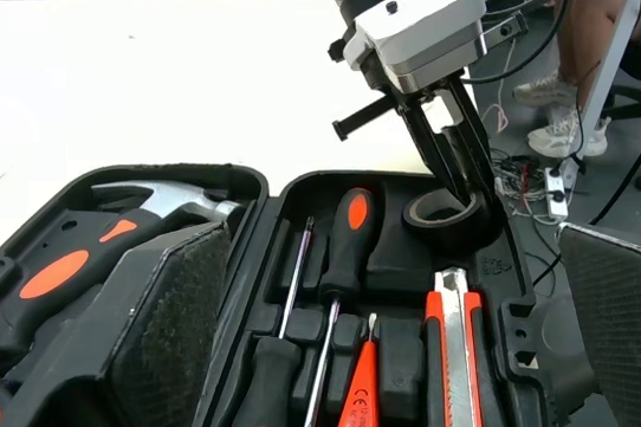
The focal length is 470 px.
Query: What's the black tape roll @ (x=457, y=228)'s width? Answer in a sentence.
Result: The real width of the black tape roll @ (x=457, y=228) is roughly 0.045 metres.
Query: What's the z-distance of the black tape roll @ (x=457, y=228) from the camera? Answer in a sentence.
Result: Relative to the camera, the black tape roll @ (x=457, y=228) sits at a depth of 0.259 metres.
